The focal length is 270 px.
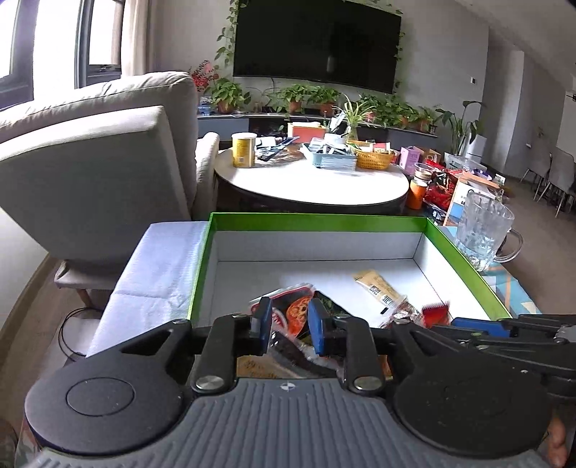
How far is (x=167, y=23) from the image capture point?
1.654 meters

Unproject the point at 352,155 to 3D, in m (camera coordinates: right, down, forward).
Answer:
(0.246, -0.324, 0.959)

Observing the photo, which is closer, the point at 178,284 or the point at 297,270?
the point at 178,284

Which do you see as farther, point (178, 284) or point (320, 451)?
point (178, 284)

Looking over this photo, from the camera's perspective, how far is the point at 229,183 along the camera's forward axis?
0.815 meters

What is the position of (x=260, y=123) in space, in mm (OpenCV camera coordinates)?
(-233, -1035, 2203)

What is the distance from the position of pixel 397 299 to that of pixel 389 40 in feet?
9.296

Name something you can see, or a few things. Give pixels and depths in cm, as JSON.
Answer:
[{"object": "dark red snack packet", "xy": [293, 311], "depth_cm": 23.3}, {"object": "round white table", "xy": [313, 180], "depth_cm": 85.9}, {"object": "grey armchair", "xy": [94, 173], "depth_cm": 42.0}]

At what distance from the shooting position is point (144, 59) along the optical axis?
1.600 meters

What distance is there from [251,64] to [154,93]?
207.5cm

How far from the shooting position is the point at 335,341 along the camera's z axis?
3.78 inches

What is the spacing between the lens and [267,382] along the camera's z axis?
0.061 m

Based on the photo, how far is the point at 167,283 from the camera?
28.9 centimetres

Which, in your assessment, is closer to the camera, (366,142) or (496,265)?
(496,265)

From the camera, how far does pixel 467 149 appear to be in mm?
2545

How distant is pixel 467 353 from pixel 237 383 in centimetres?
6.8

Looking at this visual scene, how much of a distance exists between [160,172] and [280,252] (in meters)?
0.311

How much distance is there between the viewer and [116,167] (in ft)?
1.387
